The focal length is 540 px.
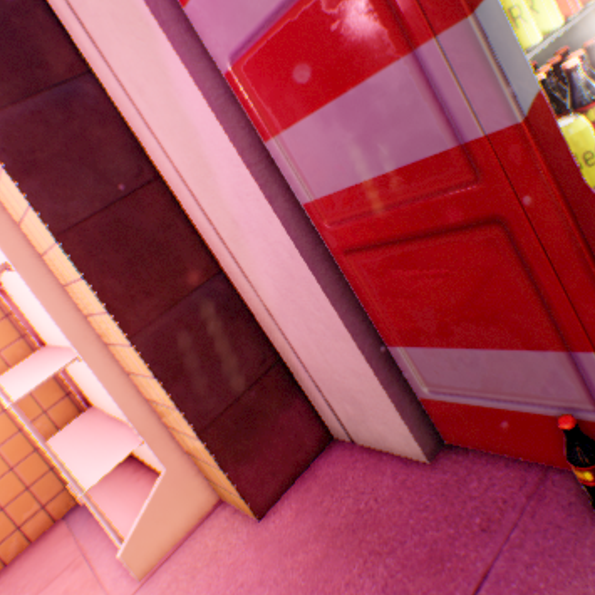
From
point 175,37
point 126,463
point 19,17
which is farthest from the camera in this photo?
point 126,463

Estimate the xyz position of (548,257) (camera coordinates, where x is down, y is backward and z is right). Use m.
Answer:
(-0.10, -1.28, 0.61)

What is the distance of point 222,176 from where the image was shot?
6.46 ft

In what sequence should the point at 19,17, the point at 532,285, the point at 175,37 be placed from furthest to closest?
the point at 19,17, the point at 175,37, the point at 532,285

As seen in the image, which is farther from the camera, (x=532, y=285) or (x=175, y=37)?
(x=175, y=37)

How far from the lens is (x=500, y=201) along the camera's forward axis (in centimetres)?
128

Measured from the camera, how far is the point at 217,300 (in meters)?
2.42

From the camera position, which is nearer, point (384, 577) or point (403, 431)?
point (384, 577)

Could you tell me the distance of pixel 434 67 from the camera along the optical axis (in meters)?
1.18

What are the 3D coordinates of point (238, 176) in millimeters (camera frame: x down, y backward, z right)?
(-436, -1886, -208)

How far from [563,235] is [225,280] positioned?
1550mm

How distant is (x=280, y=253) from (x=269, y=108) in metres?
0.55

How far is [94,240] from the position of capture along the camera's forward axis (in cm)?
216

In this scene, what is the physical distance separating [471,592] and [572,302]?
90 centimetres

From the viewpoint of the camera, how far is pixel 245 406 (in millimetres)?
2473

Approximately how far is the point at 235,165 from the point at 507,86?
101cm

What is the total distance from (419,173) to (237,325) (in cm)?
130

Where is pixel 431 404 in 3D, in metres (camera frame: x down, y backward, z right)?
(0.40, -2.07, 0.51)

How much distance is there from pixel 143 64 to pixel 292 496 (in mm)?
1910

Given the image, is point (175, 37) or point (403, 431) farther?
point (403, 431)

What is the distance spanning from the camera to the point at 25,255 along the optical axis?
7.87 ft

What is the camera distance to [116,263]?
2199 millimetres

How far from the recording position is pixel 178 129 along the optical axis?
1.99 meters
